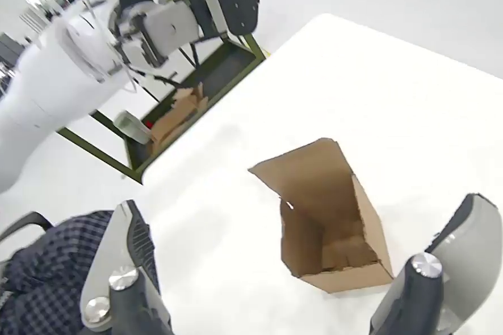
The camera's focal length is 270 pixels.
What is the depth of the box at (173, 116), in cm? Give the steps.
Actual size ≈ 27.2 cm
Edges: (151, 139), (202, 88)
Size in pixels = sqrt((202 - 151)^2 + (139 - 88)^2) = 72 px
Depth = focal length * actual size / size in pixels = 270 * 27.2 / 72 = 102.0 cm
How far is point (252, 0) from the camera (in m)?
0.264
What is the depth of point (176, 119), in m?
1.008
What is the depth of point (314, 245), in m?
0.326
